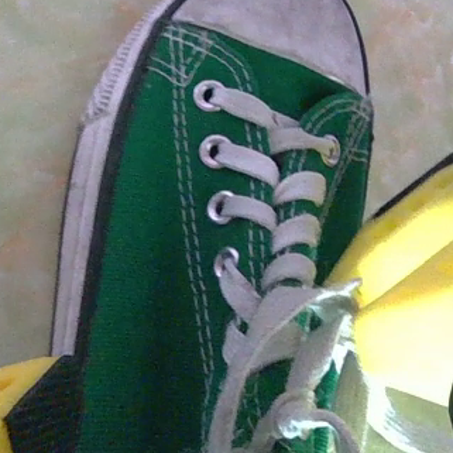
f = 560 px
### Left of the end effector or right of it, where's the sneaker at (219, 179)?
Left

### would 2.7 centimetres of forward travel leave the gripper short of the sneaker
Yep

